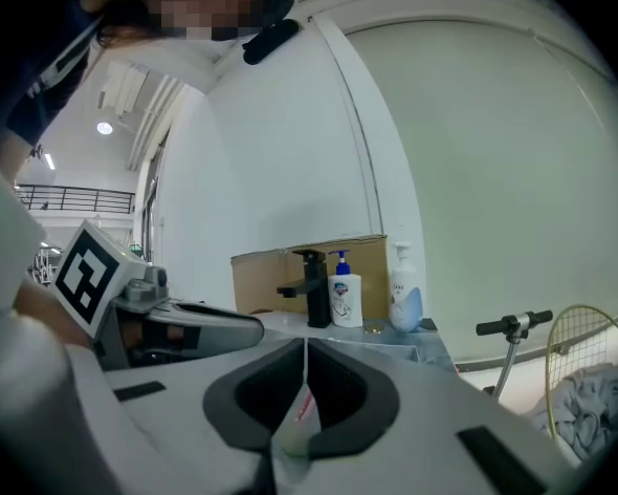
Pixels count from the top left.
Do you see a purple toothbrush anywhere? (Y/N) N.
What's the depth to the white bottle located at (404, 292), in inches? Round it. That's 10 inches.
